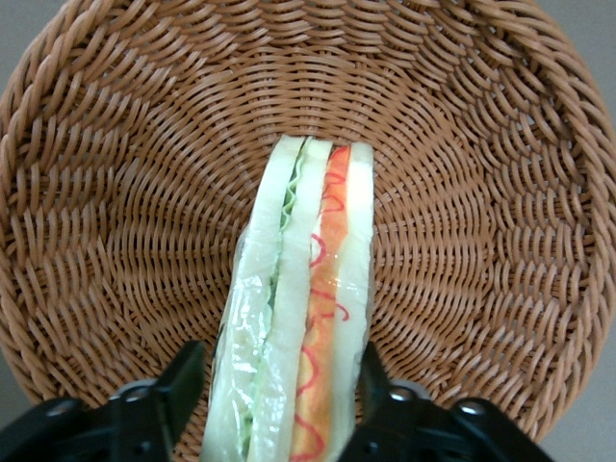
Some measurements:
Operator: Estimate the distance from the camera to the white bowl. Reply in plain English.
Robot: I can't tell, because I don't see any white bowl.
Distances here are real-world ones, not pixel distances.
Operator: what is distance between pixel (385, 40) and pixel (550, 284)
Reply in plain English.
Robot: Looks like 149 mm.
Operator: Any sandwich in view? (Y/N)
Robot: Y
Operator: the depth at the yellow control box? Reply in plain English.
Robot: I don't see a yellow control box.
